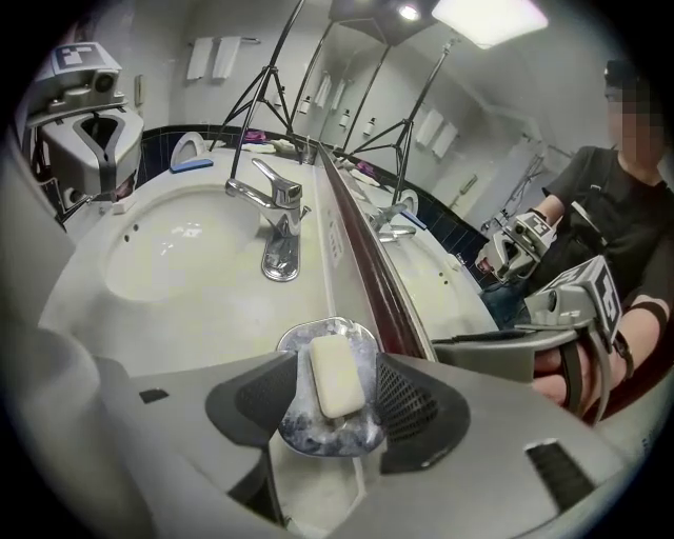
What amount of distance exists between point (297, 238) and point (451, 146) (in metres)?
1.946

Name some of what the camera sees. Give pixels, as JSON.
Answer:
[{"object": "soap dish", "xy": [303, 436]}]

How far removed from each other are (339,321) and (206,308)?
0.597 feet

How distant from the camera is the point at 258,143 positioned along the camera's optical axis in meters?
0.927

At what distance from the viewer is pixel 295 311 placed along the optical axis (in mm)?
226

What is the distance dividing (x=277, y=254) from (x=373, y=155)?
149.7 cm

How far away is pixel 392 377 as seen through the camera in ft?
0.286

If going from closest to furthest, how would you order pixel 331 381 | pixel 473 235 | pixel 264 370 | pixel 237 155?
1. pixel 264 370
2. pixel 331 381
3. pixel 237 155
4. pixel 473 235

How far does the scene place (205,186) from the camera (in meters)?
0.366

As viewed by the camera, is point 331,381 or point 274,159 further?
point 274,159

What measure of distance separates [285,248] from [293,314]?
0.448ft

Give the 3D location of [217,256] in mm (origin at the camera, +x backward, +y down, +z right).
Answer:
(-235, -27, -210)

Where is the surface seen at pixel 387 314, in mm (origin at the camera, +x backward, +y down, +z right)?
(-128, 35, 40)

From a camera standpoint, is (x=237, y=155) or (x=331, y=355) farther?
(x=237, y=155)

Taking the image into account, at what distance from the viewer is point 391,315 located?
4.87 inches

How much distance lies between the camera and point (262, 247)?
0.936 ft

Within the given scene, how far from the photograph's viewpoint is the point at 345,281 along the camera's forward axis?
0.214 metres

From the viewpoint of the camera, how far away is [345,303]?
0.674 feet
